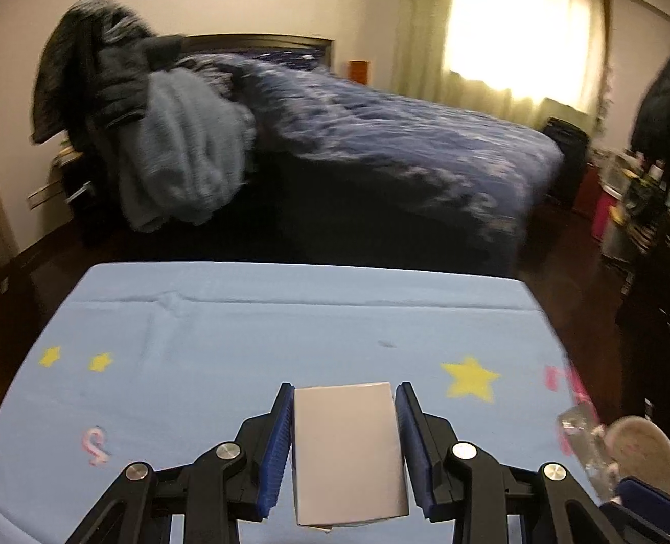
Input: what is distance of the blue-clothed counter at pixel (247, 338) to the camera
1) 252 millimeters
2) 360 millimeters
Output: 1) 252 millimeters
Input: Okay, how far behind the small white box at pixel (349, 458) does the spot at pixel (193, 129) sit?
1) 272 millimeters
2) 731 millimeters
3) 446 millimeters
4) 166 millimeters
Output: 3) 446 millimeters
Input: Work out how far the spot at pixel (108, 442) is from the camera's viewpoint.
1) 158 millimeters
2) 281 millimeters
Output: 1) 158 millimeters
Input: Find the distance between the spot at pixel (138, 176) and the camera.
1) 505 millimeters
2) 269 millimeters
Output: 1) 505 millimeters
Input: Give me the range from the camera to the spot at pixel (356, 396).
1) 55 millimeters
2) 192 millimeters
3) 359 millimeters
4) 103 millimeters
Output: 4) 103 millimeters
Input: How far is the spot at pixel (295, 288) from where the picture was taken?
1) 309 millimeters
2) 157 millimeters
3) 80 millimeters
4) 40 millimeters
Output: 1) 309 millimeters
